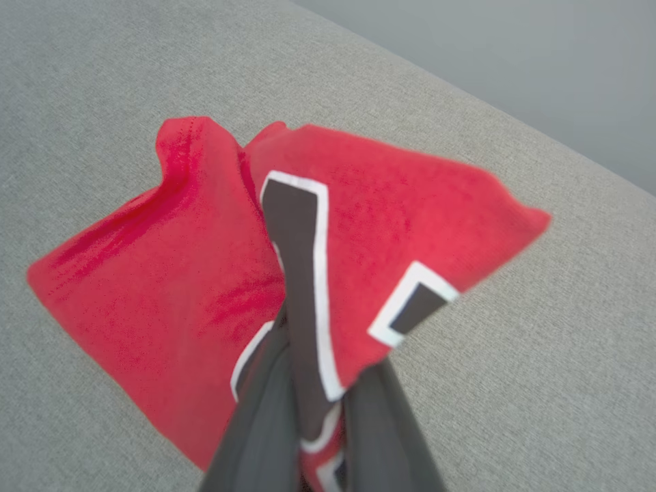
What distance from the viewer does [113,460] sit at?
18.4 centimetres

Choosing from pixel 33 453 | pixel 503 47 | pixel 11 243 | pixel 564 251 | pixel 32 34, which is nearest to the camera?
pixel 33 453

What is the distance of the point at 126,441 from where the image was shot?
0.187 m

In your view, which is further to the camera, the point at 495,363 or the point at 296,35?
the point at 296,35

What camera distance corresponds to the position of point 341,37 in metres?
0.350

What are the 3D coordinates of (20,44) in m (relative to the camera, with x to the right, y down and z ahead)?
(-0.300, -0.197, 0.296)

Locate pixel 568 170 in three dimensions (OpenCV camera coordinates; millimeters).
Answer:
(218, -69, 312)

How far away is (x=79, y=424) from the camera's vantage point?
7.44 inches

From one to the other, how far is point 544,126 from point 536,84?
0.062 metres

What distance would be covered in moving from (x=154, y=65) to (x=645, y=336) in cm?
45.1

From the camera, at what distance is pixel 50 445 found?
0.610ft

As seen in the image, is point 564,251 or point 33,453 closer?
point 33,453

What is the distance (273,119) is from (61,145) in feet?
0.563

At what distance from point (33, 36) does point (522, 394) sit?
0.516m

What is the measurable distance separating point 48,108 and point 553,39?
1.806 feet

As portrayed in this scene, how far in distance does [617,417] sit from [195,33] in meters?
0.461

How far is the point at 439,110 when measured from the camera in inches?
12.51

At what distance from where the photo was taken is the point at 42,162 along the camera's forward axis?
0.806ft

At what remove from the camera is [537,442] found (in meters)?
0.203

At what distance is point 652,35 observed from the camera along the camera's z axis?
0.350 m

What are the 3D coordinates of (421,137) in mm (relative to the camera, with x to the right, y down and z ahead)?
(80, -93, 293)

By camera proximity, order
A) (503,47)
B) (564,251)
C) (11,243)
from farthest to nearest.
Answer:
(503,47) → (564,251) → (11,243)

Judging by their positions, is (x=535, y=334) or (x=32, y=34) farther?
(x=32, y=34)
